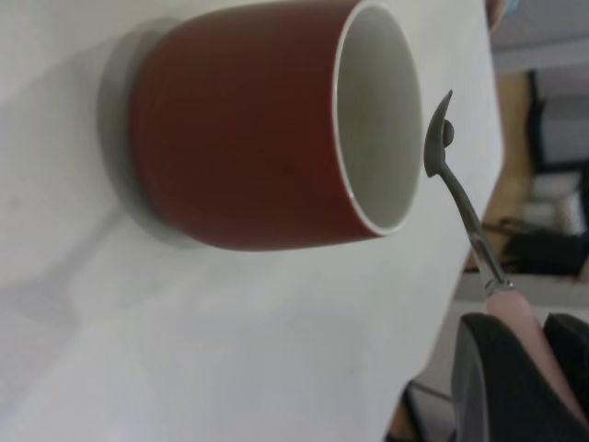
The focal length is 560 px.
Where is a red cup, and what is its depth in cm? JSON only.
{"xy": [277, 133], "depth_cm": 17.0}
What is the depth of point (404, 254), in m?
0.450
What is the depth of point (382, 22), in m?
0.199
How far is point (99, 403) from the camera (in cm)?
20.1
